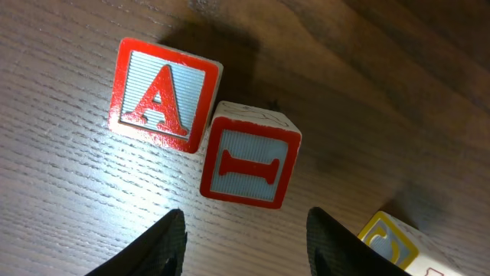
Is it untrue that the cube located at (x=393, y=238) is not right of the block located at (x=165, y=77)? Yes
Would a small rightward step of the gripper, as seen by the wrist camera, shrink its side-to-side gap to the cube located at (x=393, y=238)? Yes
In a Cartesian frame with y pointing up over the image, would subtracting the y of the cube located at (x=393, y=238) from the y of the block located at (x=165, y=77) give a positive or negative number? Positive
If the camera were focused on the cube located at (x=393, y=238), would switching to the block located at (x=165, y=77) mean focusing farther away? No
